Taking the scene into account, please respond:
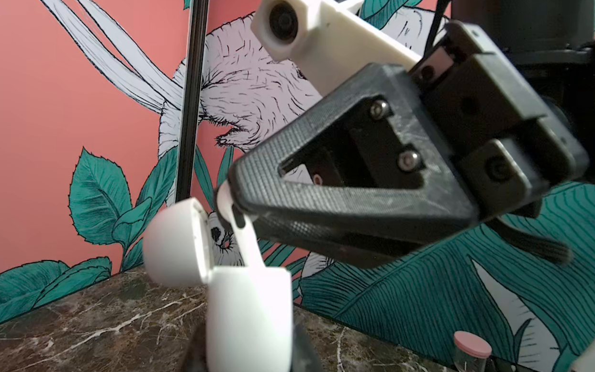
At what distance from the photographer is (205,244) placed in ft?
0.274

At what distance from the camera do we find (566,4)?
167 mm

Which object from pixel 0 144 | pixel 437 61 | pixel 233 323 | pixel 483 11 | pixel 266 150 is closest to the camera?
pixel 233 323

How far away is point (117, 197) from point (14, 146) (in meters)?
0.241

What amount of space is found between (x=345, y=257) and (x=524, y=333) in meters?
0.677

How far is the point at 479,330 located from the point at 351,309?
0.761ft

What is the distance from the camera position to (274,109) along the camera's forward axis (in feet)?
2.565

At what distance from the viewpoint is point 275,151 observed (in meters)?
0.107

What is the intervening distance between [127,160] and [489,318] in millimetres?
794

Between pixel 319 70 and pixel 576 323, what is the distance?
69.3cm

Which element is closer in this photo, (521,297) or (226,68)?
(521,297)

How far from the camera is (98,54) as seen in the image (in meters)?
0.590

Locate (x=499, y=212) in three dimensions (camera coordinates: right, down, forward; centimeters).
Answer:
(6.4, 0.7, 11.8)

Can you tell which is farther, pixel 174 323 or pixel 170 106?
pixel 170 106

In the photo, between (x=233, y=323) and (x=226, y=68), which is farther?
(x=226, y=68)

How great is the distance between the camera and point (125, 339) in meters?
0.510

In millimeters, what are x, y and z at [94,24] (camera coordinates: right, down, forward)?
(-411, -303, 569)

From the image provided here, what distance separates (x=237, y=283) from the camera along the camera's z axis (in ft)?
0.239

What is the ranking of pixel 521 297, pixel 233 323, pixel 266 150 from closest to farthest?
1. pixel 233 323
2. pixel 266 150
3. pixel 521 297

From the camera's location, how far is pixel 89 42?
0.569m

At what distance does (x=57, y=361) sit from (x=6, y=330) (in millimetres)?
122

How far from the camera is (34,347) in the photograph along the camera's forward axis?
0.451 meters

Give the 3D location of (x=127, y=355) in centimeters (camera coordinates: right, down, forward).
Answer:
(-26.2, 24.2, 48.1)
